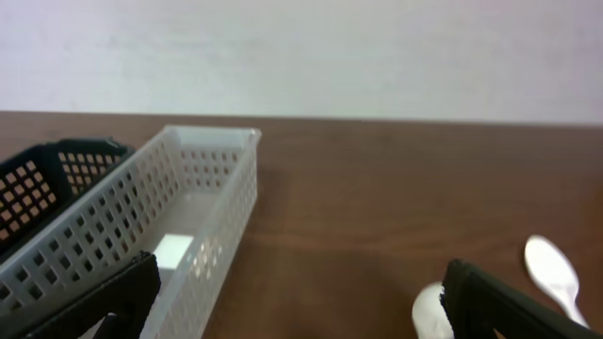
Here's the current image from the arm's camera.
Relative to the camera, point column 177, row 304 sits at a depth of 0.182 m.
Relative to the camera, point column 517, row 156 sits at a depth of 0.481 m.
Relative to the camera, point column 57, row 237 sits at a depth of 0.231 m.
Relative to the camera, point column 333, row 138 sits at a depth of 0.538 m.
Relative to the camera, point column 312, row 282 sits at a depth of 0.287 m.
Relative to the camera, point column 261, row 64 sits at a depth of 0.560 m.
